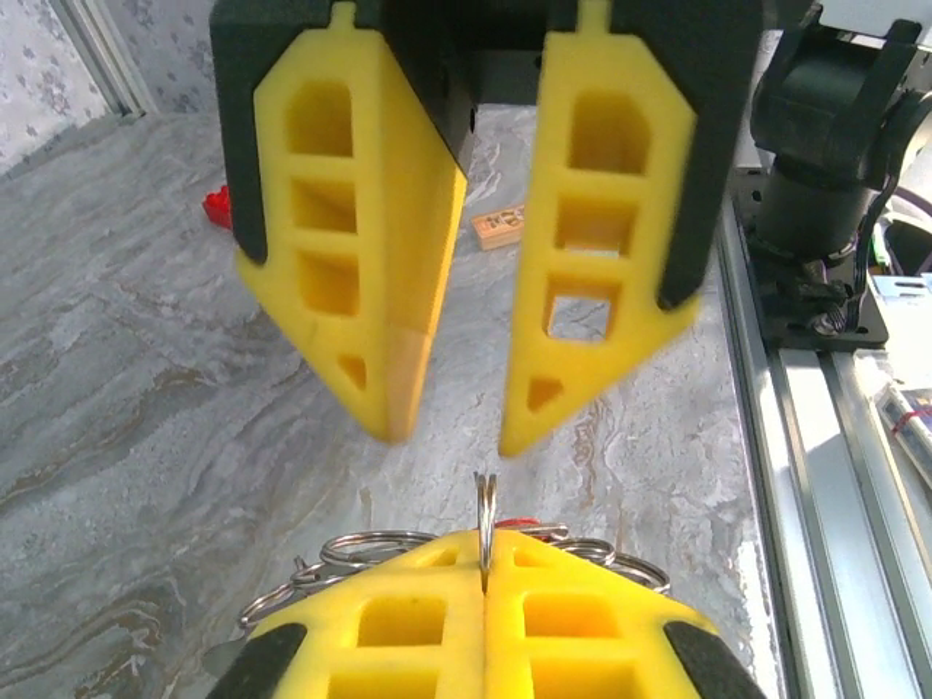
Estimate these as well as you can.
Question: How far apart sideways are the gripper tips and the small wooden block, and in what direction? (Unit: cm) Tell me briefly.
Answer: Roughly 1.5 cm right for the small wooden block.

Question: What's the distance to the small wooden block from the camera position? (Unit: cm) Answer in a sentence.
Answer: The camera is 44.4 cm from the small wooden block.

